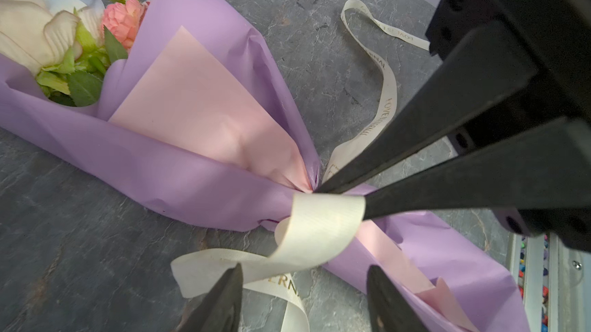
Suppose a hand presses on the camera-view left side of the bouquet at [148, 90] and shoves it sideways; will the bouquet at [148, 90] go toward the gripper or away from the gripper?
Toward the gripper

Suppose the bouquet at [148, 90] gets bumped rightward in the photo. Does that move it toward the centre?
Yes

If the robot must leave behind whichever item appears nearer the bottom of the photo, which of the cream ribbon at [315, 234] or the bouquet at [148, 90] does it take?
The bouquet

